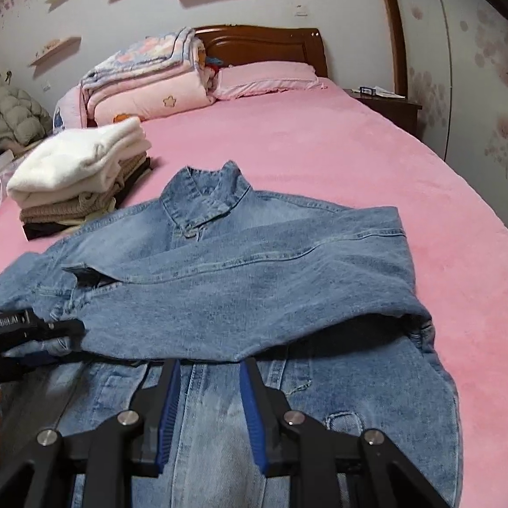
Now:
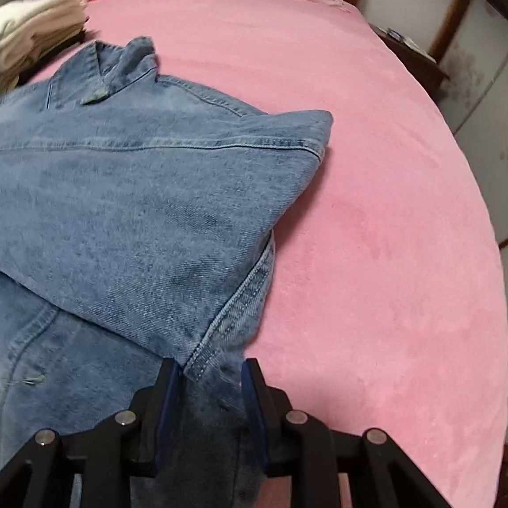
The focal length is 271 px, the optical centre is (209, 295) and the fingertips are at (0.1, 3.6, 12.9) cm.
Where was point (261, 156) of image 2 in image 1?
[387, 241]
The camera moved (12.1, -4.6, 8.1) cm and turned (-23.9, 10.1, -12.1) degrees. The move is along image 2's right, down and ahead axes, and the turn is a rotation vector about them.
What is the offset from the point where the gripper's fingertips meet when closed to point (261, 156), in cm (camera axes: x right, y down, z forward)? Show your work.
Same point in image 1: (387, 241)
Lens distortion: too large to triangulate
Depth by eye ≈ 15.3 cm
Right of the camera ≈ 3.3 cm
Down from the camera ≈ -8.8 cm
Offset = (right, down, depth) - fingertips = (3.3, -8.8, 15.3) - (0.1, 3.6, 12.9) = (3.2, -12.4, 2.4) cm
Would closing now pinch that exact spot? no
